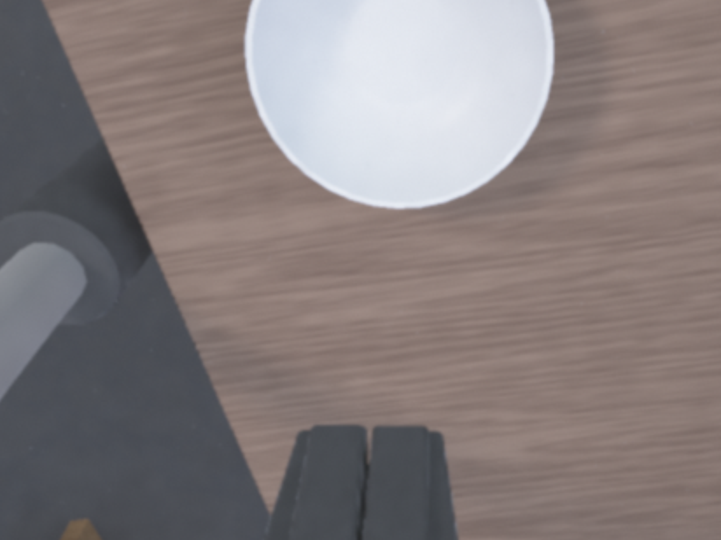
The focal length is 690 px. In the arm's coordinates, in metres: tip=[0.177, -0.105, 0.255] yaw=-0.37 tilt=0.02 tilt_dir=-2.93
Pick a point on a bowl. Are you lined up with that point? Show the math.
Bowl: at (399, 49)
Spot straight below the gripper: (416, 38)
Gap right in the picture ≈ -0.010 m
Gap up in the picture ≈ -0.006 m
Picture right, in the arm's axes = (cos(yaw), sin(yaw)) = (cos(-0.37), sin(-0.37)) = (0.932, -0.362)
Picture up, in the arm's axes = (-sin(yaw), cos(yaw)) = (0.362, 0.932)
Move = gap right * picture right + gap up * picture up = -0.010 * (0.932, -0.362) + (-0.006) * (0.362, 0.932) = (-0.011, -0.002) m
New position = tip + move = (0.177, -0.105) + (-0.011, -0.002) = (0.166, -0.107) m
Distance to move = sqrt((-0.011)^2 + (-0.002)^2) = 0.011 m
Lined up (within 0.02 m)? 0.011 < 0.02, so yes
